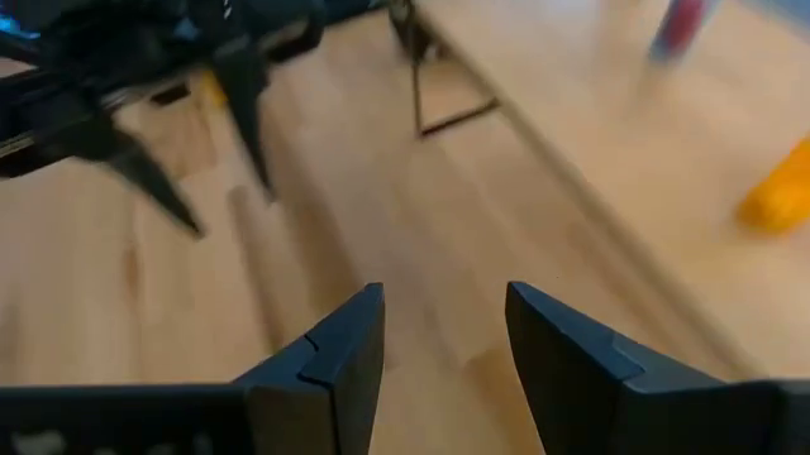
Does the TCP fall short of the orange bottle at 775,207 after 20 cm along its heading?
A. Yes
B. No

B. No

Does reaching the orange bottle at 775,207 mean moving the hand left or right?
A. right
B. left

A. right

